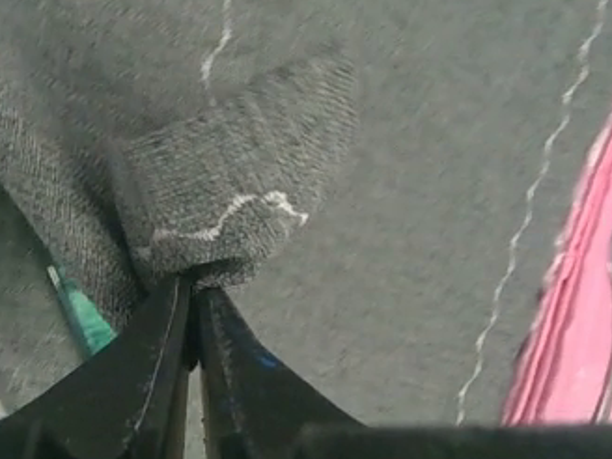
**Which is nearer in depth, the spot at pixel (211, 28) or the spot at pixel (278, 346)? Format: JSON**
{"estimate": "spot at pixel (211, 28)"}

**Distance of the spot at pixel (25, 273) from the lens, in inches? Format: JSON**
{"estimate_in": 7.0}

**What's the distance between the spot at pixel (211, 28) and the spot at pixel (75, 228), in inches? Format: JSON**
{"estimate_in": 2.9}

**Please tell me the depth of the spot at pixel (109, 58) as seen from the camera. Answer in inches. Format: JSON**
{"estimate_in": 7.2}

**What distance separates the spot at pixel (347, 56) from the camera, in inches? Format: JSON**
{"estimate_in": 9.6}

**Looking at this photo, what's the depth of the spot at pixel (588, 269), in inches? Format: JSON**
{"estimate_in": 14.0}

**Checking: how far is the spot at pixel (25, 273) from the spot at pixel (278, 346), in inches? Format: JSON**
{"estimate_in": 3.8}

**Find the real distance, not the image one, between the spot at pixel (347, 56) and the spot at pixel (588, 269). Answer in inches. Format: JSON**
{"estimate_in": 7.0}

